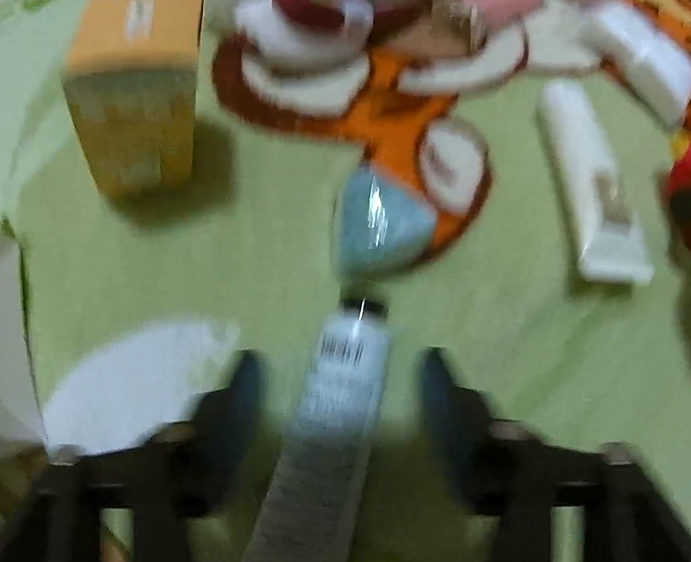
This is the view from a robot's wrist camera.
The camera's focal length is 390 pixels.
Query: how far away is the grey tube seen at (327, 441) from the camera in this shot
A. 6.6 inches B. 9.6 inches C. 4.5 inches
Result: C.
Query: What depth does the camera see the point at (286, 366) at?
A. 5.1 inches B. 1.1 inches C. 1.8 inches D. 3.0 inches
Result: A.
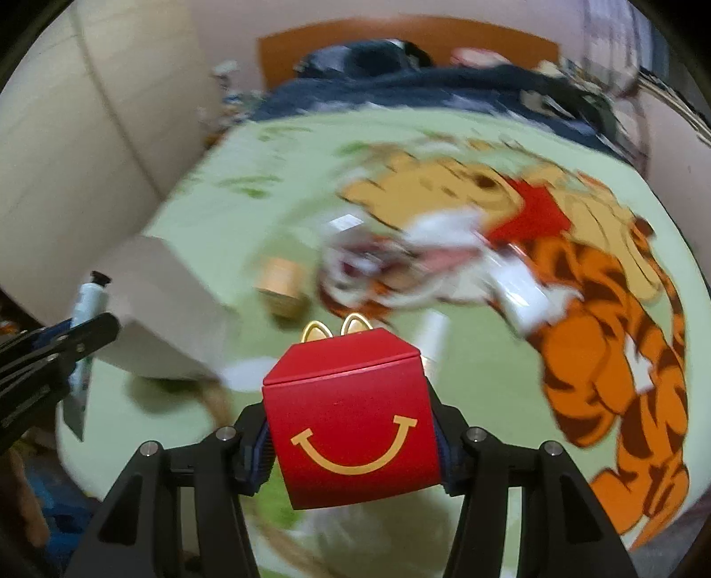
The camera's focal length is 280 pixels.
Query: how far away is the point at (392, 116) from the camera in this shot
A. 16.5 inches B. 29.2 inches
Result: B.
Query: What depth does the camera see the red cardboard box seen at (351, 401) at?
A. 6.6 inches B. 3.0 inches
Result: B.
